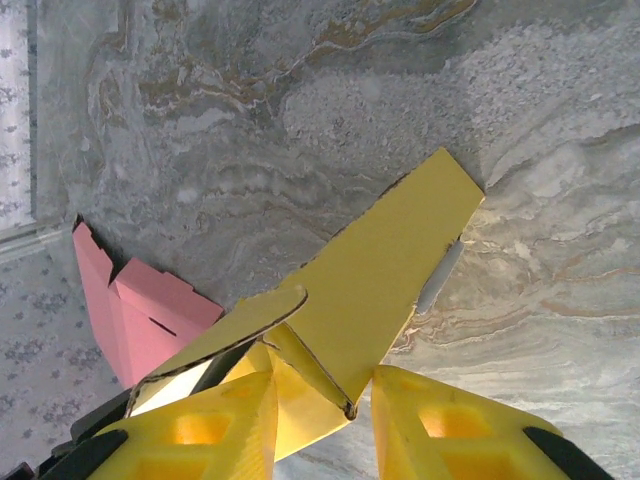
Point 486,189 is how far from point 485,315? Use cm.

6.7 centimeters

Tell me the distance between the camera and point 581,298. Use cm.

17.0 centimeters

So how far away from us is point 223,280 in this picture? Use cm.

34.6 centimeters

Depth to point 485,315, please. Use cm.

20.2 centimeters

Tell me how far it is between point 535,337 and point 581,298. Use cm.

3.1 centimeters

Pick the nearer of point 39,206 and point 535,337.

Point 535,337

distance camera point 564,426
Use cm.

19.6 centimeters

